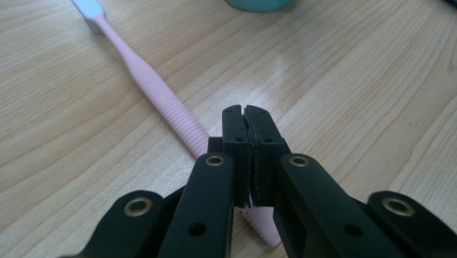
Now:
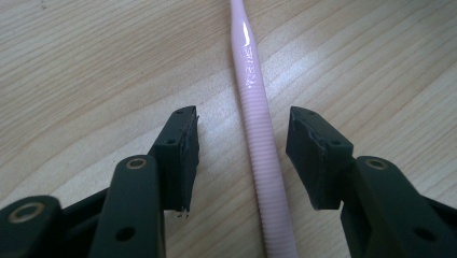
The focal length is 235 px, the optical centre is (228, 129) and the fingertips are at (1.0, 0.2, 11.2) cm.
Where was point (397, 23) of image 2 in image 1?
[261, 55]
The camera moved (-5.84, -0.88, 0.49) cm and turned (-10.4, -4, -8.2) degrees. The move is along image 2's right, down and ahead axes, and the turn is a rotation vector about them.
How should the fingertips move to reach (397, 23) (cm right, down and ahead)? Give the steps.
In image 1: (261, 55)
Lens distortion: small
Without the rotation = (261, 55) rotated by (10.4, 4, 8.2) degrees = (296, 11)
Shift in x = 296 - 397 = -101 px
Pixels from centre = 296 - 228 = 68 px
Depth = (focal length * move right - pixels from centre * move ahead) / shift = (235 * (-5.84) - 68 * 0.49) / (-101) = (-1372.4 - 33.32) / (-101) = -1405.72 / (-101) = 13.9 cm
Right of the camera: about 10.1 cm
Down from the camera: about -6.4 cm
From the fingertips = (right, down, depth) - fingertips = (10.1, -6.4, 13.9) - (1.0, 0.2, 11.2) = (9.1, -6.6, 2.7) cm
Between the fingers? no
